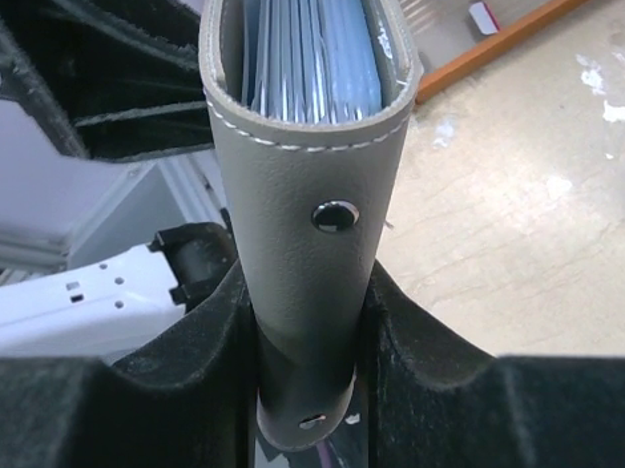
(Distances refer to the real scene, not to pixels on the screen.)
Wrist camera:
The spot at column 388, row 134 lies at a distance from the spot at column 467, row 17 of about 17.9 in.
For the spot at column 419, row 314 versus the spot at column 535, row 398, closer to the camera is the spot at column 535, row 398.
Seen from the camera, the spot at column 388, row 134 lies at a depth of 2.8 in.
Of the spot at column 467, row 17 and the spot at column 226, row 221, the shallower in depth is the spot at column 467, row 17.
From the viewpoint of this photo, the spot at column 488, row 162 is 17.2 in away.
The spot at column 480, row 32 is at a depth of 17.8 in.
